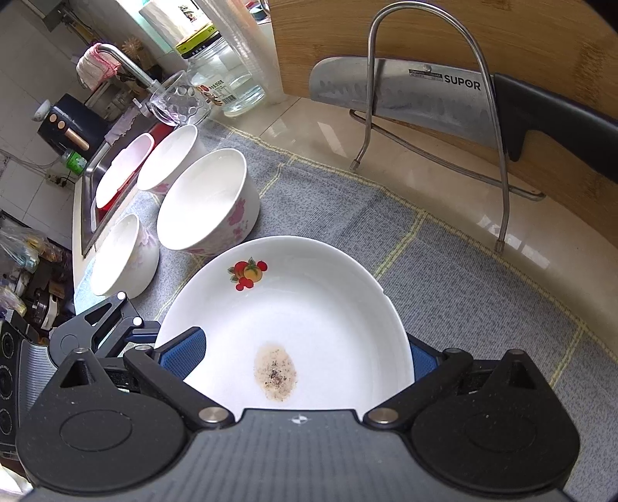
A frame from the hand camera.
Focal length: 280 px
Given 10 cm, is pixel 413,282 nearer the camera than that? (yes/no)
Answer: no
depth of pixel 270,195
Measure in centimetres. Tell me briefly.
Answer: Maybe 28.3 cm.
What depth would a depth sensor at the camera report for pixel 233,373? Measure in centimetres. Tell me briefly.
Answer: Looks like 16.2 cm.
Camera-to-pixel 202,89 range? Measure in centimetres. Tell me briefly.
Answer: 35.2 cm, roughly.
Which is farther away in this picture, pixel 359,202 or pixel 260,33? Tell me briefly.
Answer: Pixel 260,33 is further away.
In three-dimensional space, how far apart are pixel 233,373 and pixel 270,195? Measure in centimetres. Tell me briefly.
Answer: Around 18.1 cm.
